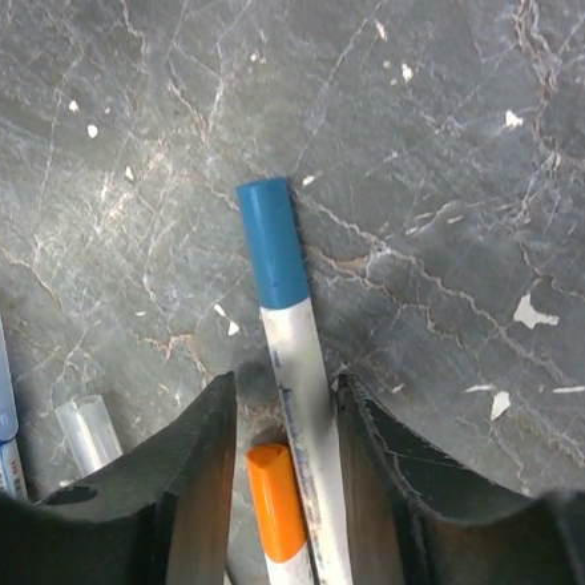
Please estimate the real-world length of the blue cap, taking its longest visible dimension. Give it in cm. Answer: 3.0 cm
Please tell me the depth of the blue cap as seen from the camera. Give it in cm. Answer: 13.4 cm
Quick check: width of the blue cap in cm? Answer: 1.2 cm
